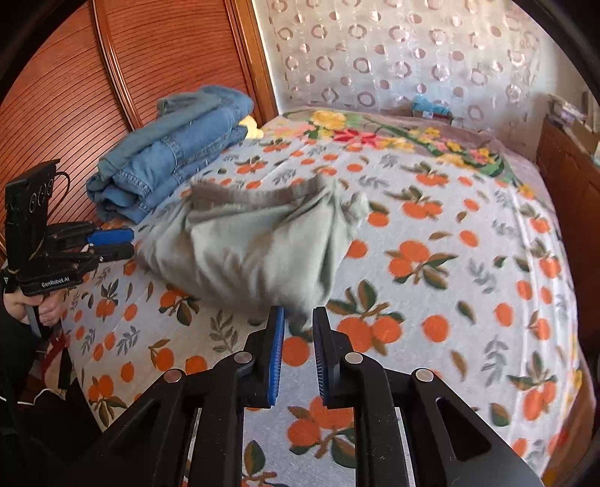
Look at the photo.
1. i need the depth for the pale bedspread at <469, 285>
Use mm. Leave out the unit.
146
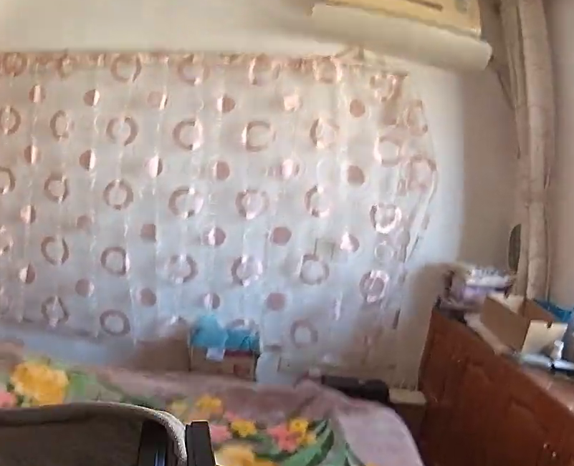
2. i need the depth for the point at <513, 166>
Use mm. Leave out the unit.
2148
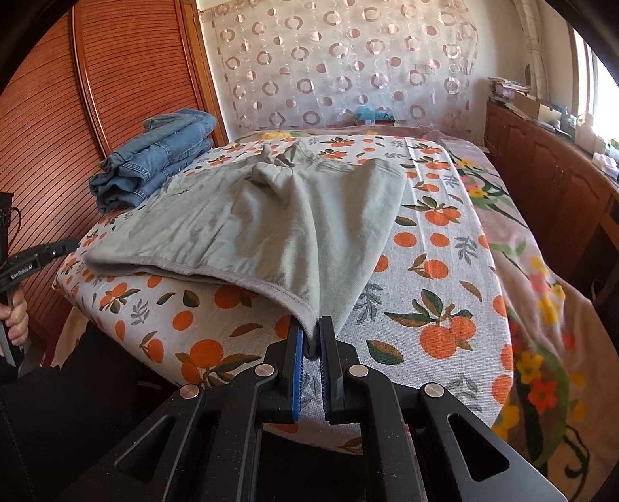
3. i need the depth for the green pants at <273, 230>
Use mm. Leave out the unit.
230
